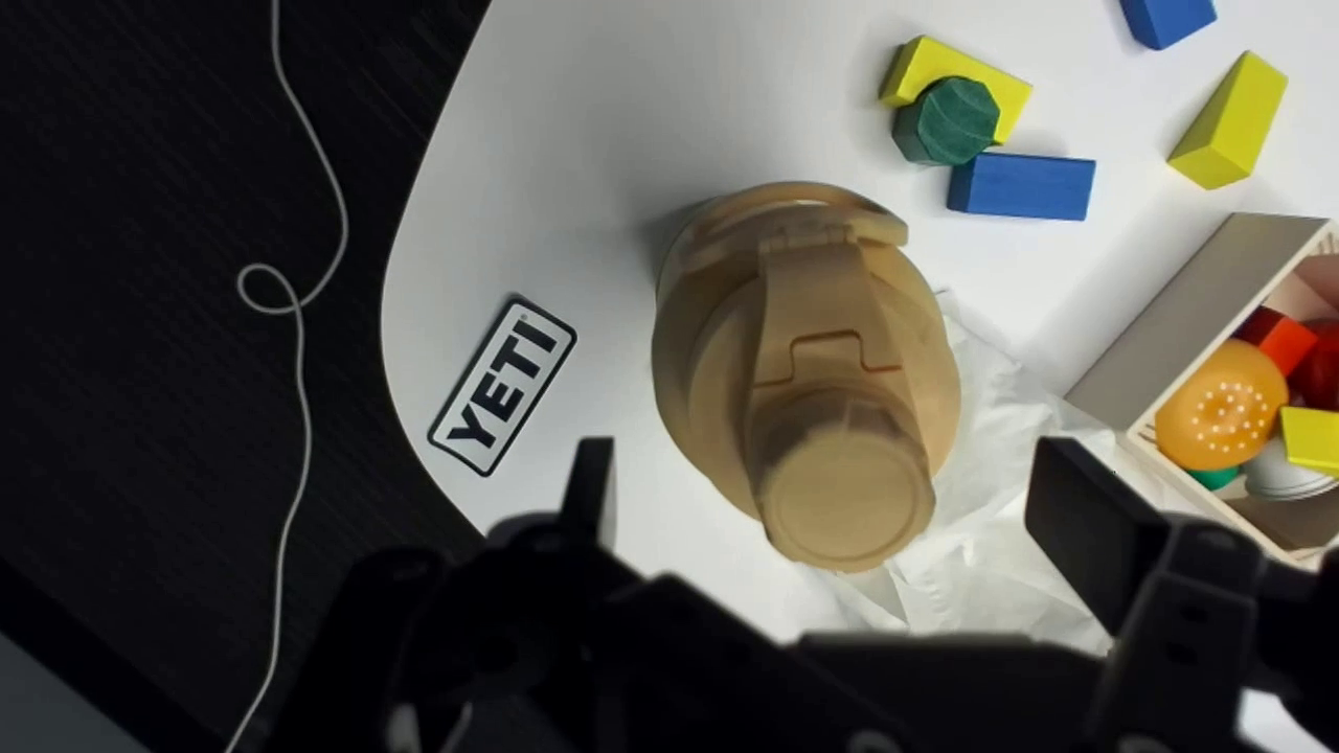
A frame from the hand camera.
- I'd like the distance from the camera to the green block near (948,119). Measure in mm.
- ~359 mm
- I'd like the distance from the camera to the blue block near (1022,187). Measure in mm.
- ~376 mm
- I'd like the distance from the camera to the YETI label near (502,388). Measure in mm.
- ~433 mm
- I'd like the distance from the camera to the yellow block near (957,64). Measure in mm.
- ~362 mm
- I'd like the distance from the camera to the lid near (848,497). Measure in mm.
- ~165 mm
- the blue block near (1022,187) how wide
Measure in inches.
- ~1.2 in
